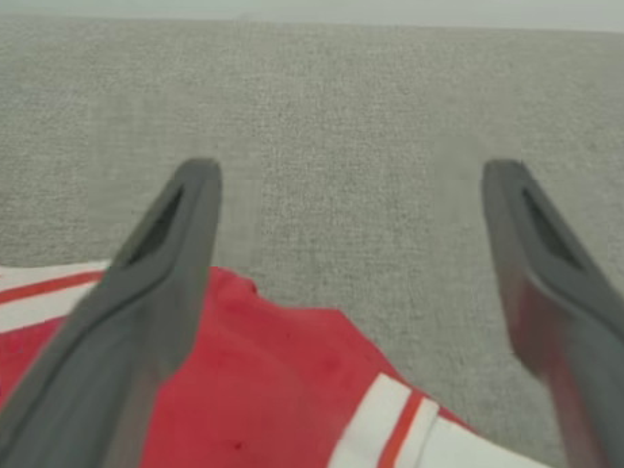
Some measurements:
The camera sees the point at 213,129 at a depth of 0.284 metres.
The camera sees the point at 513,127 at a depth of 0.298 metres.
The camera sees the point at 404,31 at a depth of 0.389 metres.
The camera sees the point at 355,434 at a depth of 0.158 metres.
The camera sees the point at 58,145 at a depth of 0.272 metres.
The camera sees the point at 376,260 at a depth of 0.231 metres.
